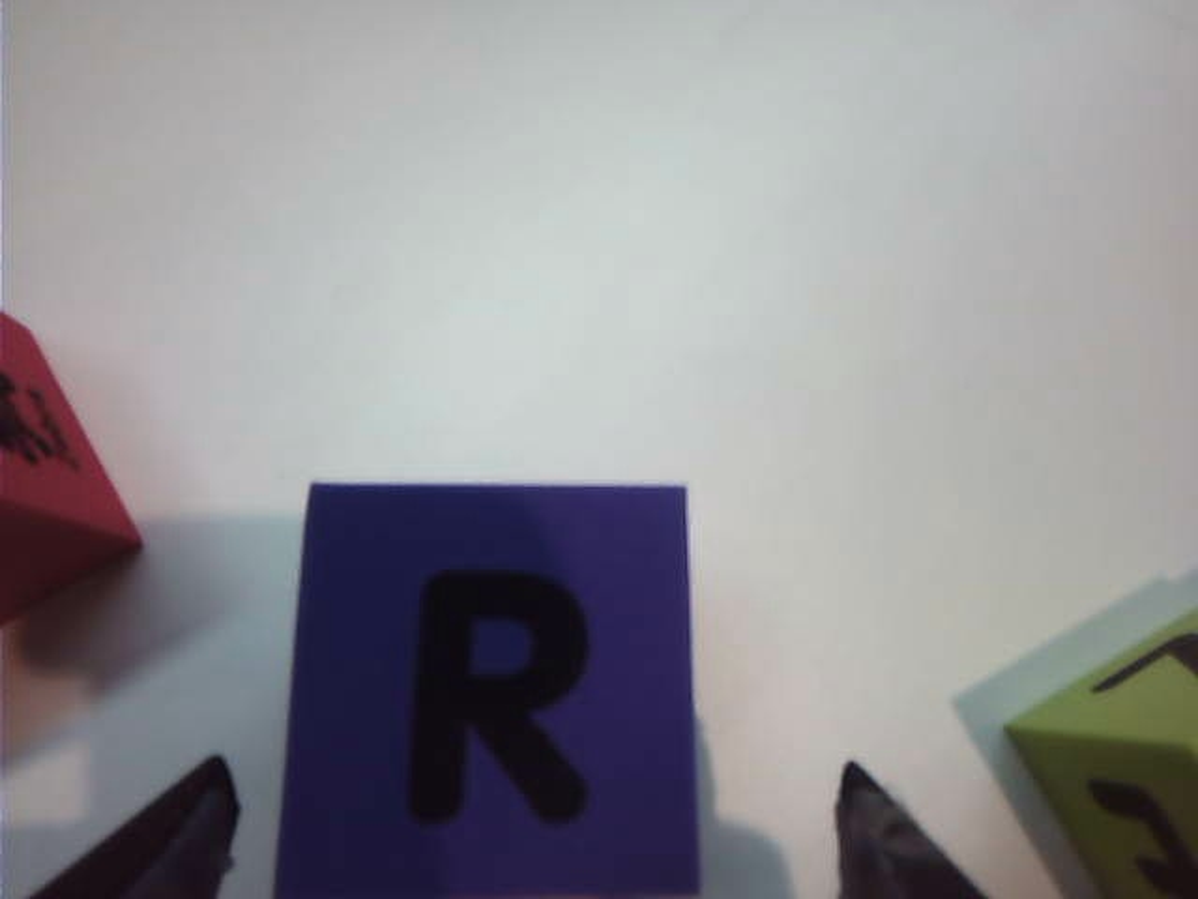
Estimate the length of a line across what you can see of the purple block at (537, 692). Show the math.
True size ≈ 5.0 cm
Edge pixels: (292, 692), (691, 692)
Size in the image = 691 − 292 = 399 px
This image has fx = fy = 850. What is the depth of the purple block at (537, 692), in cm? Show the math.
Distance = focal length × true size / size in the image = 850 × 5.0 / 399 = 10.7 cm
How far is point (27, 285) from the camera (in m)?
0.169
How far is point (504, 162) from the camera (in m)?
0.182
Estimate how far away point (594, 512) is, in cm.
11.3
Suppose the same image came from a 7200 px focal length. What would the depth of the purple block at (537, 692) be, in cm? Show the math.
Distance = focal length × true size / size in the image = 7200 × 5.0 / 399 = 90.2 cm
